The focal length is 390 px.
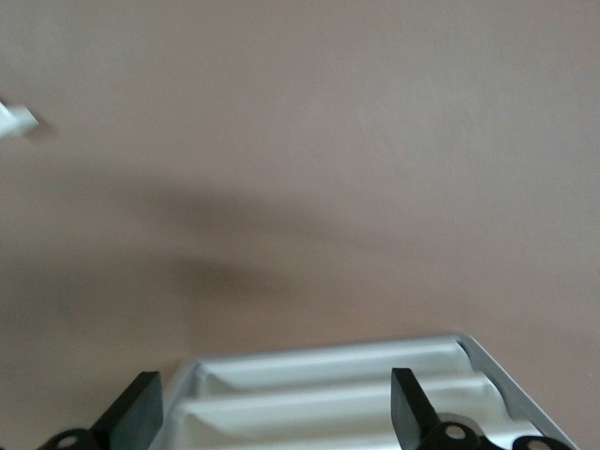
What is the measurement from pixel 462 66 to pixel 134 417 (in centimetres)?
35.5

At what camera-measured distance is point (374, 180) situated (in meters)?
0.359

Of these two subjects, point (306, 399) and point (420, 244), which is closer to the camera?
point (306, 399)

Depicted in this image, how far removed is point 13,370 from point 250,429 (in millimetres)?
267

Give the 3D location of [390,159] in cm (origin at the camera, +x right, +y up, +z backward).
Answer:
(8.3, 6.0, -35.6)

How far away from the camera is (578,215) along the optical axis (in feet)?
1.205

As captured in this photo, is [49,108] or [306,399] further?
[49,108]

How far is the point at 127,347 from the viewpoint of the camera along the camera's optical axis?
0.388 meters

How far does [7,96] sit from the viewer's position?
34.1cm

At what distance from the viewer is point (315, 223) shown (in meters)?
0.367

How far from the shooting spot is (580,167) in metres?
0.359

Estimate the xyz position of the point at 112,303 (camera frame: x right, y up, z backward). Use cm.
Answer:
(-18.4, -7.7, -37.9)

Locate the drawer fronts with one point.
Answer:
[329, 388]

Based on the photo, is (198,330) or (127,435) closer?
(127,435)

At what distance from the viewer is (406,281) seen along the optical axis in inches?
14.89

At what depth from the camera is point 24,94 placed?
0.341m

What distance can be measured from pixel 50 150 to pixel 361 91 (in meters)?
0.284

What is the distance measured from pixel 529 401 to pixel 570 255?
16.6 cm
